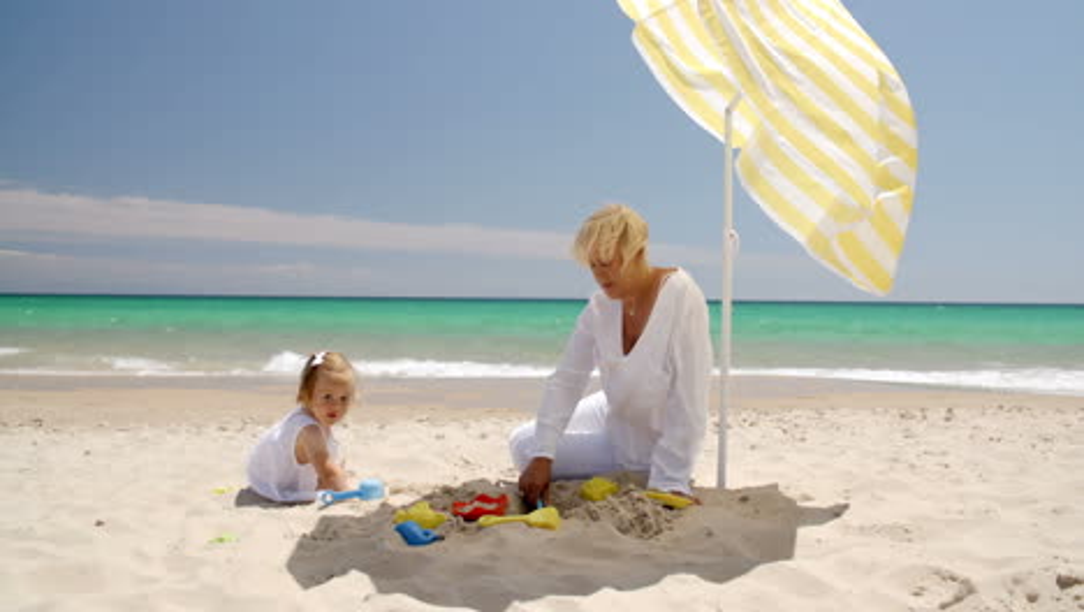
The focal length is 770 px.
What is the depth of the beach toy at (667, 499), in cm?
316.2
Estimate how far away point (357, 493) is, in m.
3.754
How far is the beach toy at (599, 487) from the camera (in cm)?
327.9
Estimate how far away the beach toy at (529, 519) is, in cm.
296.1
